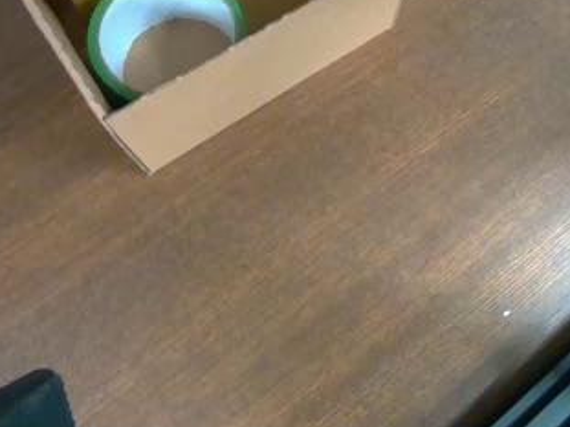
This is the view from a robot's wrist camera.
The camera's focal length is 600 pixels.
If I'm looking through this camera, how far away is the surface at (275, 118)? Tell me briefly. -> 16in.
Distance between the surface at (275, 118) and the surface at (554, 19) please
Tell me briefly. -> approx 8in
Is the distance from the camera to the surface at (151, 147) smaller than the distance from the camera to the surface at (554, 19)? Return a boolean. -> True
How far from the camera would you say the surface at (325, 206) is? Answer in a sentence. -> The camera is 15in from the surface at (325, 206).
How far off is the surface at (446, 310) from whoever took this picture? Tell me briefly. -> 15in from the camera.
Determine whether the surface at (438, 147) is positioned at a distance of less than 7in from the camera. Return a boolean. -> False
depth of the surface at (153, 374)
Answer in a sentence. -> I'd estimate 14in.
